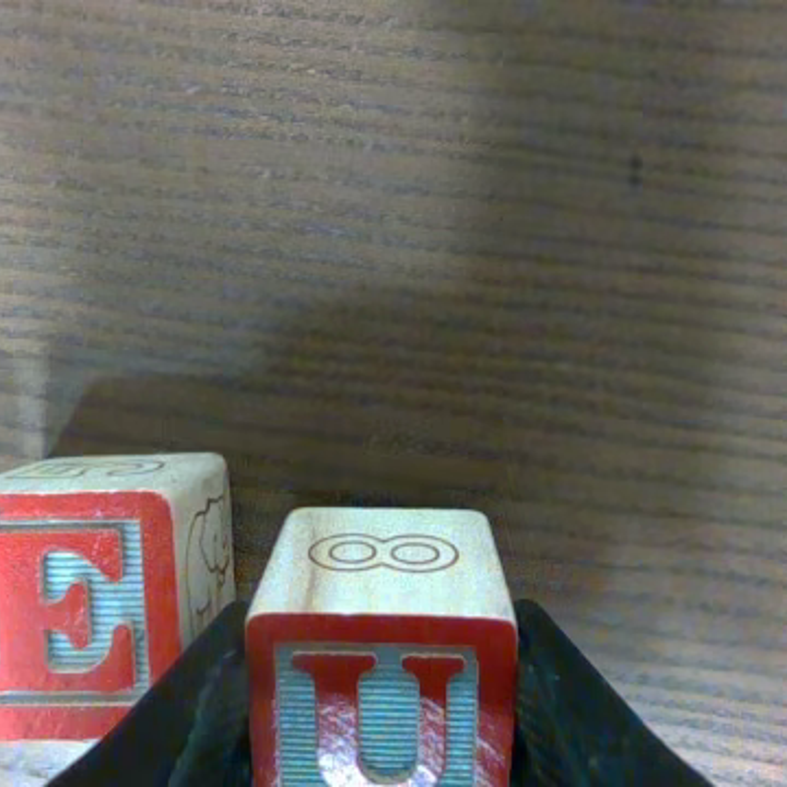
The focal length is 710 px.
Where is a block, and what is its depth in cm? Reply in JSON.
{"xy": [379, 619], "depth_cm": 7.3}
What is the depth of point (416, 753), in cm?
7.4
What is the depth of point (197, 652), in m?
0.079
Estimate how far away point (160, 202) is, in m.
0.110
